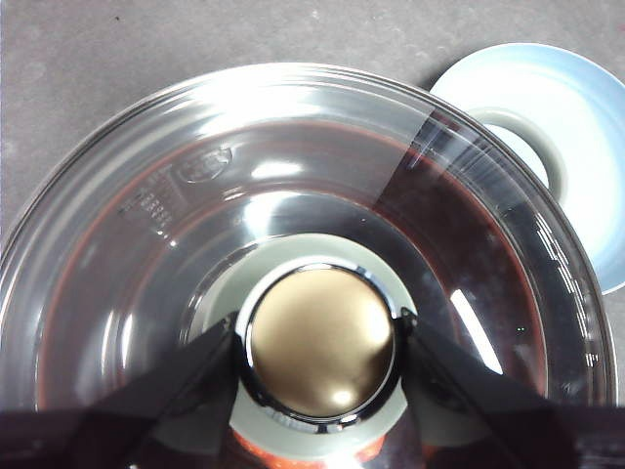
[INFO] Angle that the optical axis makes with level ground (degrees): 75
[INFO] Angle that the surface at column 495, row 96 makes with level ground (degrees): 14
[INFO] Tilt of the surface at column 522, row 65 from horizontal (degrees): 43
